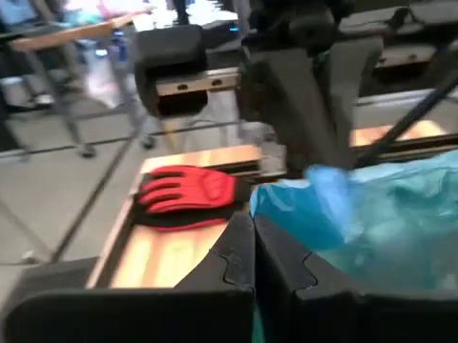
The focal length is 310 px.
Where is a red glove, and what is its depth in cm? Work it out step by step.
Position in the image: (184, 187)
Edge pixels: (141, 191), (246, 183)
Size in the image = √((246 - 141)² + (191 - 183)²) = 105 px
True size ≈ 22.3 cm
Depth = focal length · true size / size in the image = 310 · 22.3 / 105 = 65.8 cm
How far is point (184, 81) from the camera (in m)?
0.177
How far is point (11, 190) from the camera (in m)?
2.463
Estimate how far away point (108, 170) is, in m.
2.445
